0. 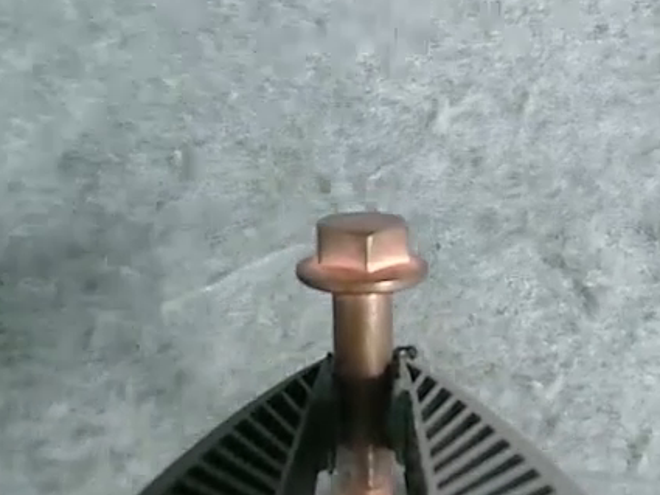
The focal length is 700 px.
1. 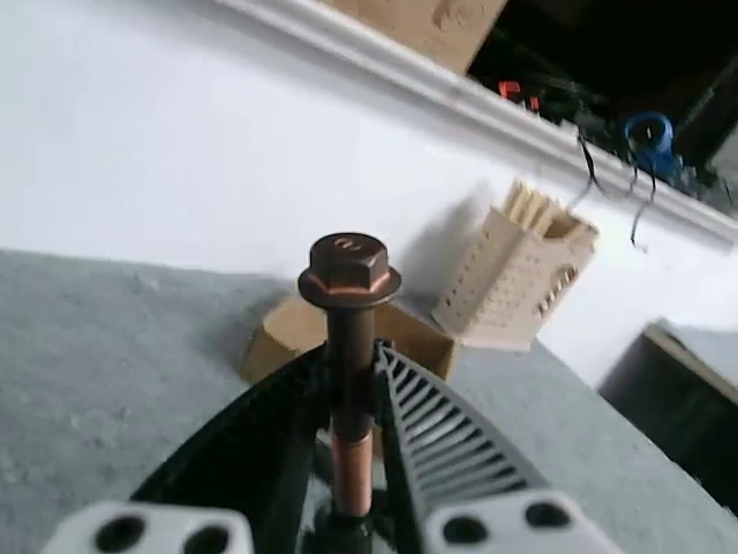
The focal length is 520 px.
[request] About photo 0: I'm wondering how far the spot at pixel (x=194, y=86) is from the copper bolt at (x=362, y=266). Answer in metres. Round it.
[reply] About 0.13 meters
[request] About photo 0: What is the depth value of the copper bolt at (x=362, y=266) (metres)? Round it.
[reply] About 0.12 meters
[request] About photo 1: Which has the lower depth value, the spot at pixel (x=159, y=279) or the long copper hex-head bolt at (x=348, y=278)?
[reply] The long copper hex-head bolt at (x=348, y=278)
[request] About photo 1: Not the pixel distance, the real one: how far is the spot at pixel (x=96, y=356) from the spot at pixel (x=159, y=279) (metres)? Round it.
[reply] About 0.12 meters
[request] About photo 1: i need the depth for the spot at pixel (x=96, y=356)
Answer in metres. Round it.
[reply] About 0.36 meters
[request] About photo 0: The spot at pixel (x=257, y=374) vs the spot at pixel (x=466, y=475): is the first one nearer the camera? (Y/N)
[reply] N
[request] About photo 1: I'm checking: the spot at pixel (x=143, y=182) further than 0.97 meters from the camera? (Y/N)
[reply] N
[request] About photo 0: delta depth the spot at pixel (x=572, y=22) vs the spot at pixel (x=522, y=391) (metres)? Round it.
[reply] About 0.04 meters
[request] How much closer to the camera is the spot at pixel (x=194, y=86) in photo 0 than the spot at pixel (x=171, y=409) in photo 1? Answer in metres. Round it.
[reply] 0.12 meters
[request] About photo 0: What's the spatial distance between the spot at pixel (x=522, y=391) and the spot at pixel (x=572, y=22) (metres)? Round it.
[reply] About 0.13 meters
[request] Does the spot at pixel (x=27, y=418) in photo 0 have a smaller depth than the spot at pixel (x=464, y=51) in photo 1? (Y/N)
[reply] Y
